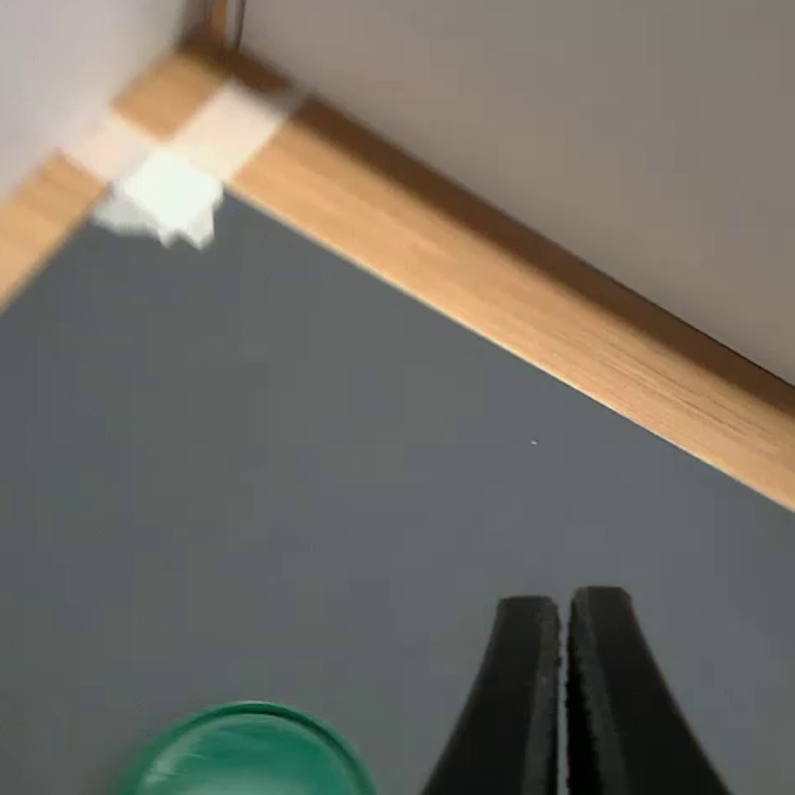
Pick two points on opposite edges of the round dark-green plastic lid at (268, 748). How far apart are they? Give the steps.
Actual size ~ 6.6 cm
Edge pixels: (147, 748), (351, 748)
Size in pixels = 351 - 147 = 204 px
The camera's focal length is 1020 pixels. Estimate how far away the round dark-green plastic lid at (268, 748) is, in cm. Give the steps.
Distance = focal length * actual size / size in pixels = 1020 * 6.6 / 204 = 33.0 cm
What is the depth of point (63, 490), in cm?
37.4
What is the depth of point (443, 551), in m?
0.408
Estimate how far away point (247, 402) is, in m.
0.414
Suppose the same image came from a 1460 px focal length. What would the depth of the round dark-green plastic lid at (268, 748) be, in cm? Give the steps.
Distance = focal length * actual size / size in pixels = 1460 * 6.6 / 204 = 47.2 cm
